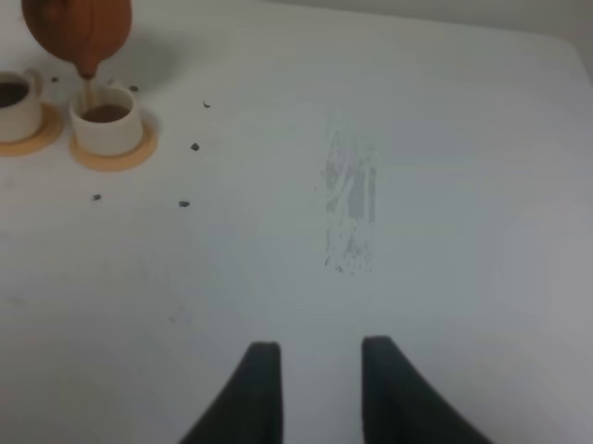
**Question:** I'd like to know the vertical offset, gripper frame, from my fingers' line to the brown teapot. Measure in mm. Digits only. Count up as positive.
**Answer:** 41

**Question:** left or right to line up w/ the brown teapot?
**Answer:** left

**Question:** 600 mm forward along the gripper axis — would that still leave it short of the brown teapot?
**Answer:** No

